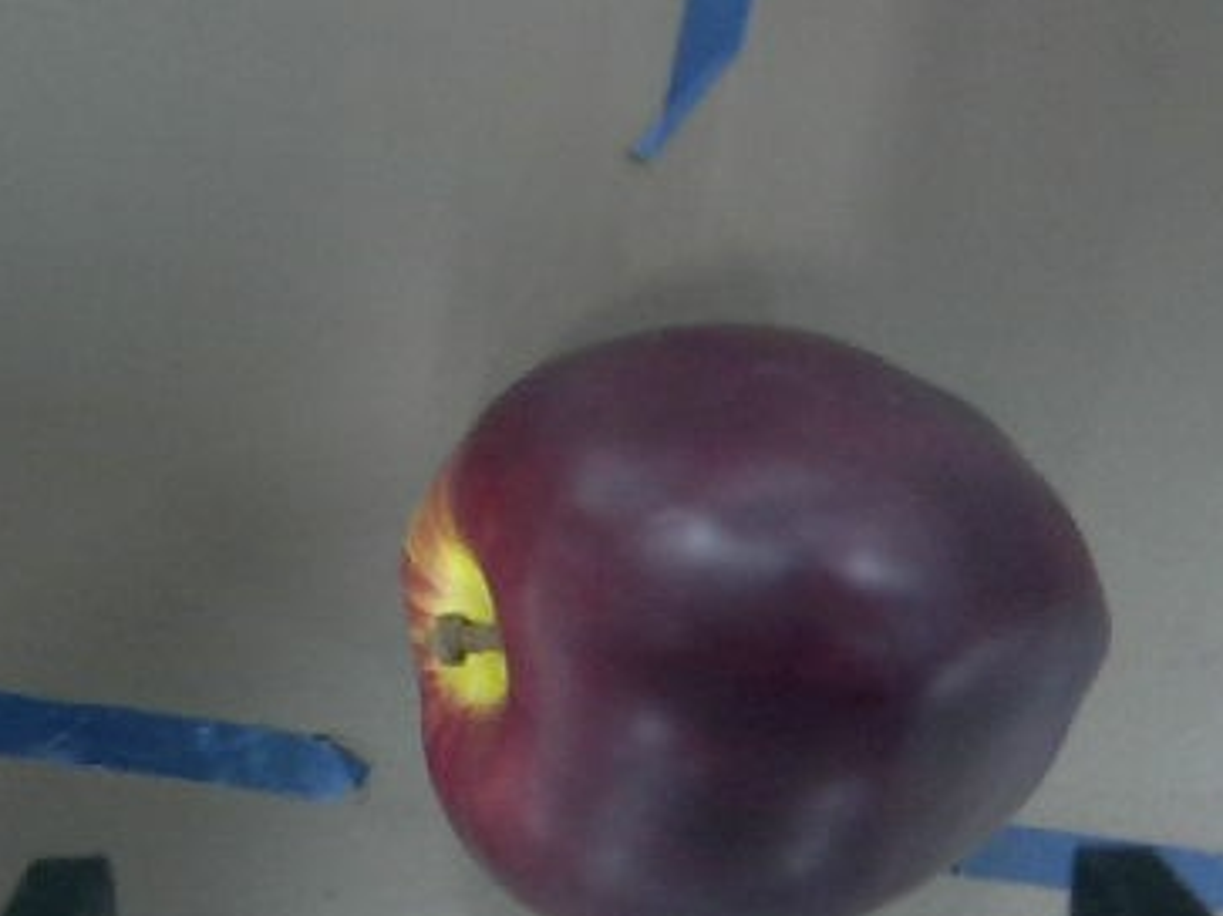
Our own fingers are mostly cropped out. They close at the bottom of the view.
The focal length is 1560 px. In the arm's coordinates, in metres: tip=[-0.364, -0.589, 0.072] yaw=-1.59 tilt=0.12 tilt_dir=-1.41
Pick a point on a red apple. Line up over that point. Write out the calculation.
Red apple: at (763, 624)
Going straight down, the gripper lands at: (527, 755)
Offset right in the image ≈ 0.028 m
Offset up in the image ≈ 0.019 m
Image right, in the arm's axes = (cos(yaw), sin(yaw)) = (cos(-1.59), sin(-1.59)) = (-0.019, -1.000)
Image up, in the arm's axes = (-sin(yaw), cos(yaw)) = (1.000, -0.019)
Move = offset right × image right + offset up × image up = 0.028 × (-0.019, -1.000) + 0.019 × (1.000, -0.019) = (0.018, -0.028) m
Goal = tip + move = (-0.364, -0.589) + (0.018, -0.028) = (-0.346, -0.617) m
Distance to move = √(0.018² + (-0.028)²) = 0.033 m
Lined up to begin with (within 0.02 m)? 0.033 ≥ 0.02, so no
